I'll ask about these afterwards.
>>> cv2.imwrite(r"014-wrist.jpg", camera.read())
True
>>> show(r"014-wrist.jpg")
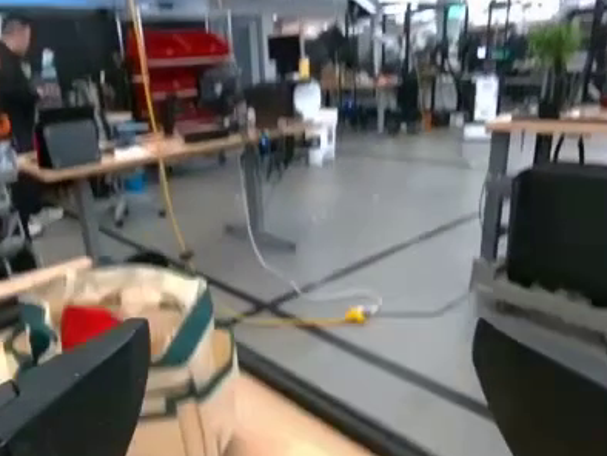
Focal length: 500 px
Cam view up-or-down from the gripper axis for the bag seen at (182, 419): down
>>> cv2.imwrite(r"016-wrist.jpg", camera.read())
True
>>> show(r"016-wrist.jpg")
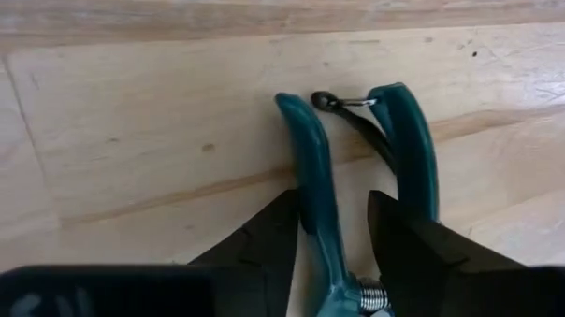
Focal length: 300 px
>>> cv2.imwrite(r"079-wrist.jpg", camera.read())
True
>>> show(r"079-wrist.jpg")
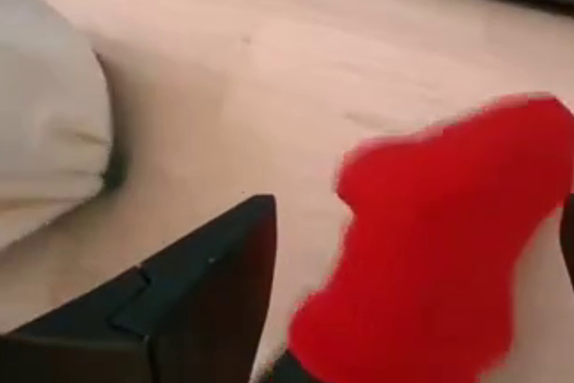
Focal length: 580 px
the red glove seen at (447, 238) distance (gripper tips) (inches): 2
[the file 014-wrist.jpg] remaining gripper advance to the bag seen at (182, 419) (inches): 8
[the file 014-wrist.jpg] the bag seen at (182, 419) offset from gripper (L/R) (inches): left by 3
